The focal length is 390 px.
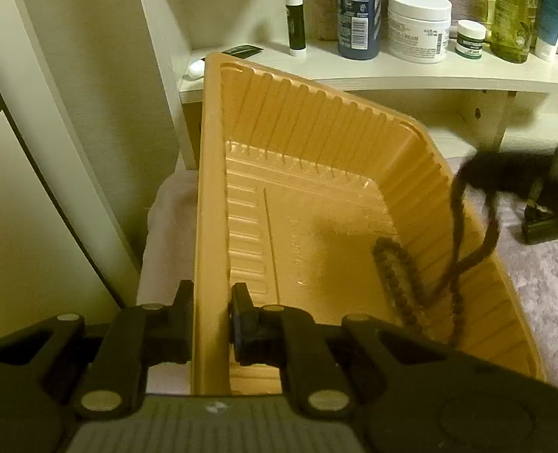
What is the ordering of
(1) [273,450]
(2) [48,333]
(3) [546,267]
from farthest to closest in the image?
(3) [546,267], (2) [48,333], (1) [273,450]

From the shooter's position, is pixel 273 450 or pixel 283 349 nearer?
pixel 273 450

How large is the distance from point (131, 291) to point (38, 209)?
277mm

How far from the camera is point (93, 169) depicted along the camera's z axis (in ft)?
1.587

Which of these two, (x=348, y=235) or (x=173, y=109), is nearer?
(x=348, y=235)

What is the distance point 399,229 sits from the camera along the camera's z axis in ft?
1.033

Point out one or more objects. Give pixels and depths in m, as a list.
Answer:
- white cream jar [419, 24]: 0.298 m
- small green-labelled pot [469, 43]: 0.327 m
- lip balm stick [294, 17]: 0.313 m
- pale towel [169, 209]: 0.345 m
- orange plastic tray [308, 157]: 0.325 m
- cream shelf [407, 76]: 0.314 m

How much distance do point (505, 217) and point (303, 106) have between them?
218mm

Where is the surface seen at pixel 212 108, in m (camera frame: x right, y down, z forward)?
(-0.037, -0.067, 0.209)

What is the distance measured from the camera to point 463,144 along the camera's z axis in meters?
0.402

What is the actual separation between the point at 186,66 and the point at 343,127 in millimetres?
158

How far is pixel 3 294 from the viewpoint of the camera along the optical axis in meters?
0.339

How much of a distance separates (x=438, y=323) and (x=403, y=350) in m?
0.197

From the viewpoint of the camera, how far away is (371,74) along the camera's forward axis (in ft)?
1.043

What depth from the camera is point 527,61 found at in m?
0.340

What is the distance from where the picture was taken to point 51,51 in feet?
1.132

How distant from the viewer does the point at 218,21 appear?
1.155 feet

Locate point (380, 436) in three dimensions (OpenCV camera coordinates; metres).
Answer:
(0.017, 0.033, 0.053)
